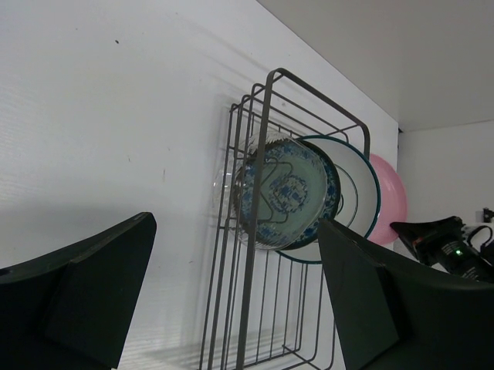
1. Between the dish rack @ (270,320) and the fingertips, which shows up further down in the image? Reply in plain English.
In the image, the dish rack @ (270,320) appears further down.
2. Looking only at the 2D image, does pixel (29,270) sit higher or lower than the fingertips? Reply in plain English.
Pixel (29,270) is lower in the 2D image.
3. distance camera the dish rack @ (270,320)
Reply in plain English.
The distance between the lens and the dish rack @ (270,320) is 48.9 cm.
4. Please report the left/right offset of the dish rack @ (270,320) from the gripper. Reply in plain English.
Relative to the jaws, the side-to-side position of the dish rack @ (270,320) is 4.3 cm to the right.
